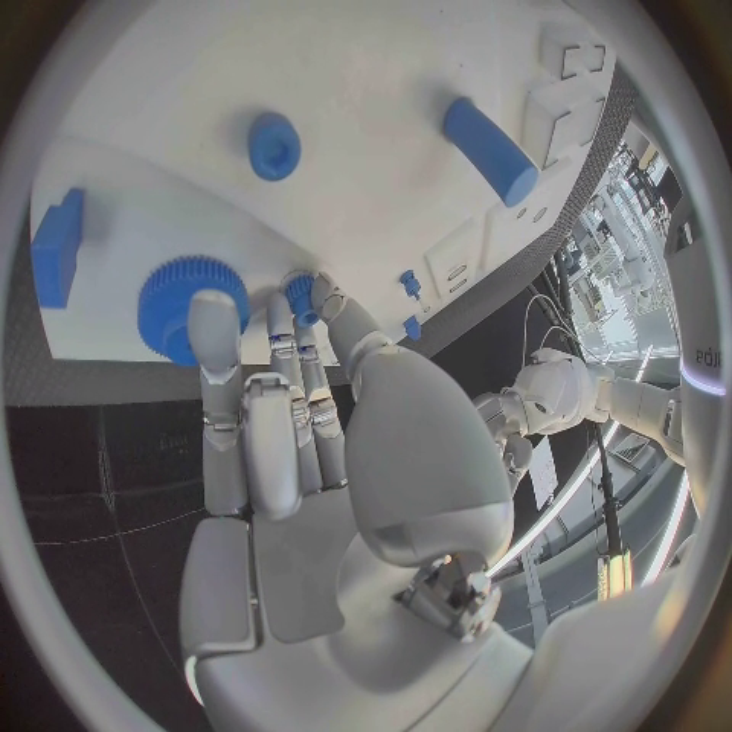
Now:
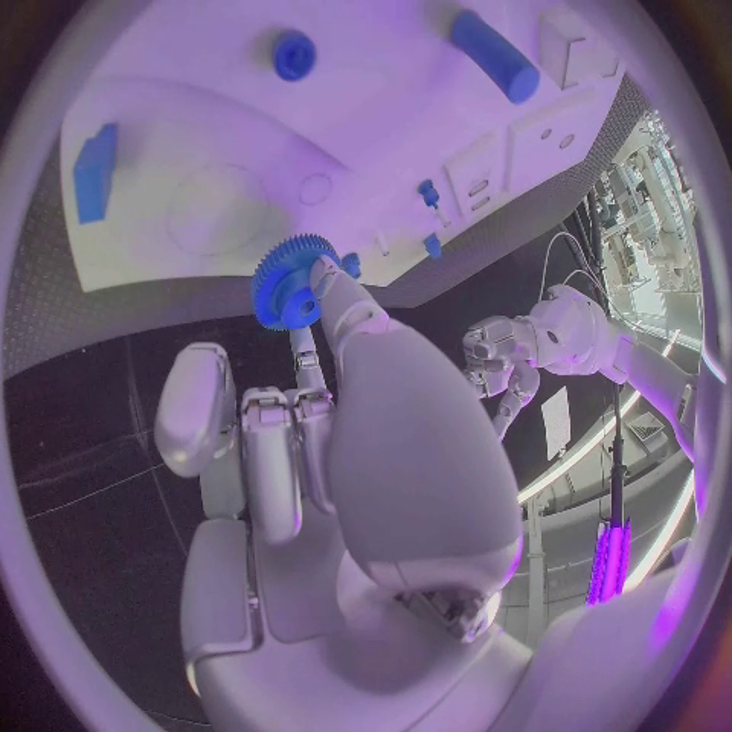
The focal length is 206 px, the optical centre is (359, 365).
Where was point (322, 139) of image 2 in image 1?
[305, 235]
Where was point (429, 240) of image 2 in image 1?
[408, 322]
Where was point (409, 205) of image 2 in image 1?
[390, 295]
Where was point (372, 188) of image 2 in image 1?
[354, 282]
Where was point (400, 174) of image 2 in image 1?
[382, 267]
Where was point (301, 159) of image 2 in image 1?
[282, 254]
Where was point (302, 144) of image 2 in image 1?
[284, 238]
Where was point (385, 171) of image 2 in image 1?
[367, 265]
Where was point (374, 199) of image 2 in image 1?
[355, 291]
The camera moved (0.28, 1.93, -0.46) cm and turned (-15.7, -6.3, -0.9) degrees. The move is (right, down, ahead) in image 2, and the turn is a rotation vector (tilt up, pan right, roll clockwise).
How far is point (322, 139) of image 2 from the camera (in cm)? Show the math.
Same point in image 1: (305, 235)
Lens distortion: too large to triangulate
Depth ≈ 8.2 cm
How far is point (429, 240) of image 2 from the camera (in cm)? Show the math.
Same point in image 1: (408, 322)
Lens distortion: too large to triangulate
Depth ≈ 24.7 cm
